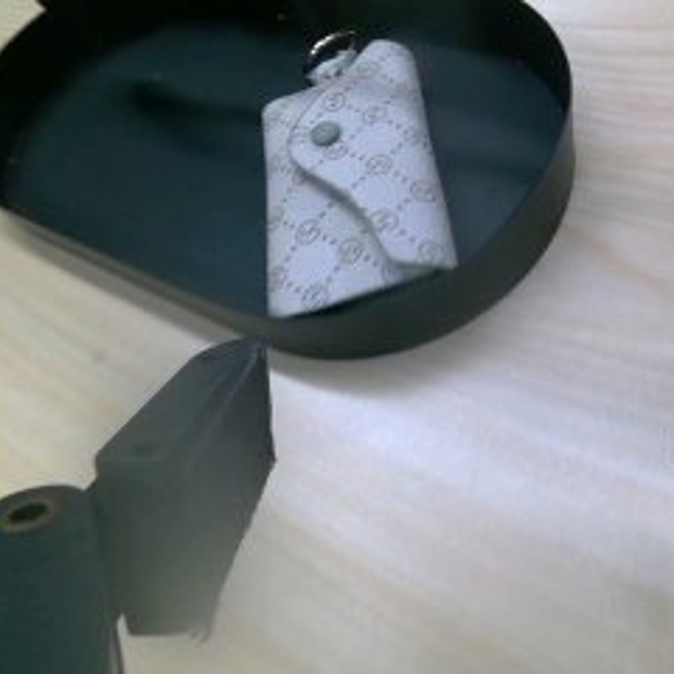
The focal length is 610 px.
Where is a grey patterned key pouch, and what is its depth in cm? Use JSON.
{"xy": [360, 237], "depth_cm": 19.3}
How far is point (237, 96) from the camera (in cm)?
27.9
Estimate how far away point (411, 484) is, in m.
0.175
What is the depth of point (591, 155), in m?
0.212
